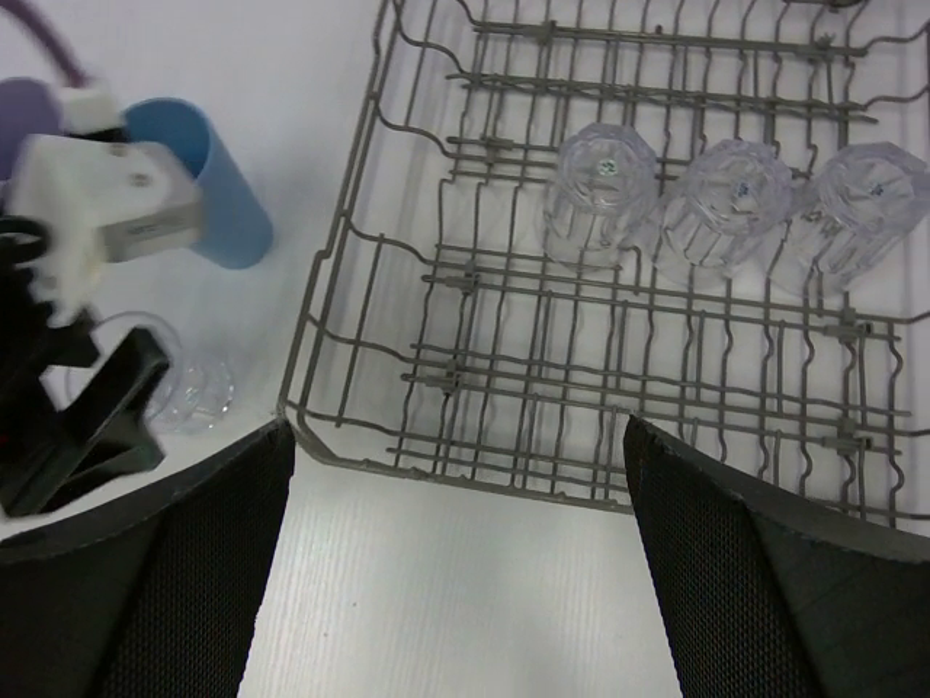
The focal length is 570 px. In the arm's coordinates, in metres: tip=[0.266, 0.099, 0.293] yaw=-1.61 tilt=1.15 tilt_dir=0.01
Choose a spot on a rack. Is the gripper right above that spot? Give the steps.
Rack: at (459, 359)
Going straight down, the gripper lands at: (493, 480)
Gap right in the picture ≈ -0.027 m
Gap up in the picture ≈ 0.095 m
Picture right, in the arm's axes = (cos(yaw), sin(yaw)) = (cos(-1.61), sin(-1.61)) = (-0.039, -0.999)
Picture up, in the arm's axes = (-sin(yaw), cos(yaw)) = (0.999, -0.039)
Move = gap right · picture right + gap up · picture up = -0.027 · (-0.039, -0.999) + 0.095 · (0.999, -0.039) = (0.096, 0.023) m
New position = tip + move = (0.266, 0.099) + (0.096, 0.023) = (0.362, 0.122) m
Distance to move = √(0.096² + 0.023²) = 0.099 m
Lined up (within 0.02 m)? 0.099 ≥ 0.02, so no
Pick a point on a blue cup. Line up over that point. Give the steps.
Blue cup: at (237, 239)
Going straight down, the gripper lands at: (493, 480)
Gap right in the picture ≈ -0.195 m
Gap up in the picture ≈ 0.185 m
Picture right, in the arm's axes = (cos(yaw), sin(yaw)) = (cos(-1.61), sin(-1.61)) = (-0.039, -0.999)
Picture up, in the arm's axes = (-sin(yaw), cos(yaw)) = (0.999, -0.039)
Move = gap right · picture right + gap up · picture up = -0.195 · (-0.039, -0.999) + 0.185 · (0.999, -0.039) = (0.192, 0.188) m
New position = tip + move = (0.266, 0.099) + (0.192, 0.188) = (0.458, 0.287) m
Distance to move = √(0.192² + 0.188²) = 0.269 m
Already lined up (within 0.02 m)? 0.269 ≥ 0.02, so no
